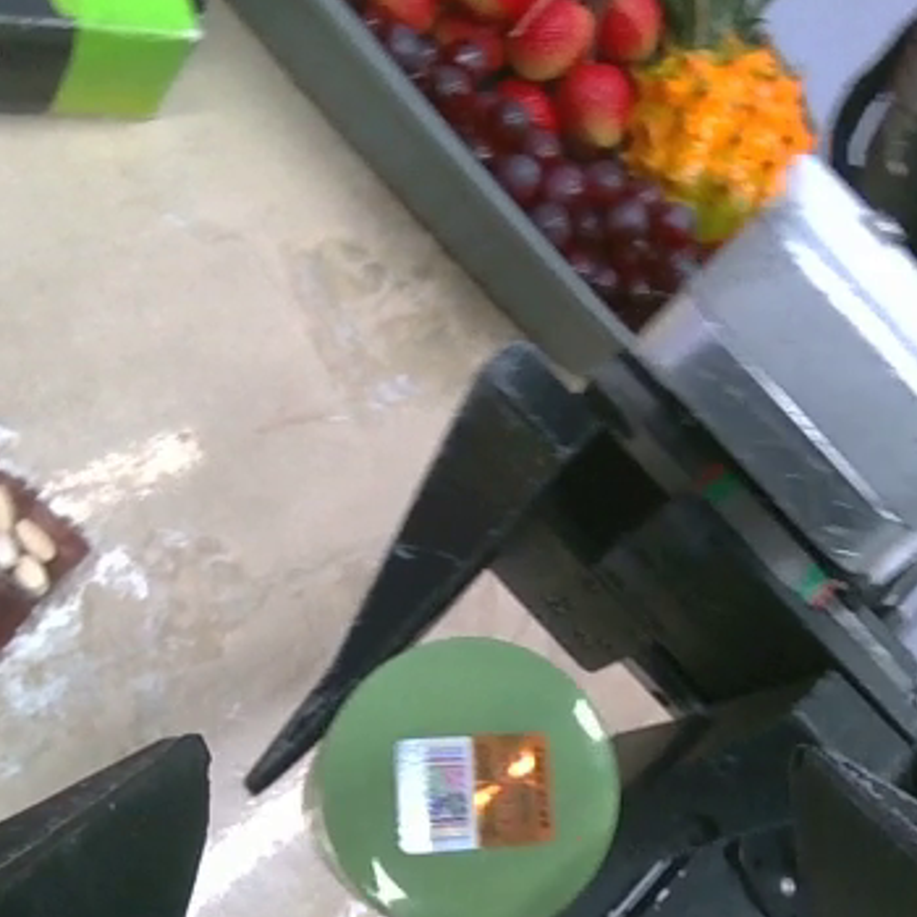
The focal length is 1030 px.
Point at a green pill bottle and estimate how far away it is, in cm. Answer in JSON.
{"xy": [462, 782], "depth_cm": 16.8}
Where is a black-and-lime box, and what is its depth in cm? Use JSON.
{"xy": [72, 35], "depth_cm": 33.5}
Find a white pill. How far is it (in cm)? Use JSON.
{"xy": [37, 543], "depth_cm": 32.8}
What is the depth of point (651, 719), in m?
0.501
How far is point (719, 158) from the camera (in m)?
0.489
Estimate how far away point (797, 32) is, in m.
0.674
